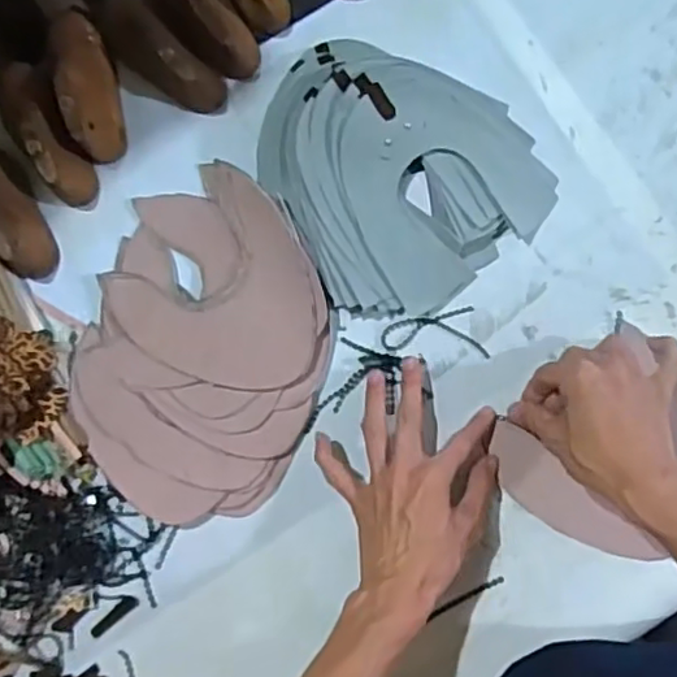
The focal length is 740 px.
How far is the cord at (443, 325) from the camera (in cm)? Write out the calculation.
Edges: (381, 345), (488, 353)
Real size ≈ 8.8 cm
Size in the image = √((488 - 381)² + (353 - 345)²) = 107 px
Depth = focal length · real size / size in the image = 740 · 8.8 / 107 = 60.9 cm
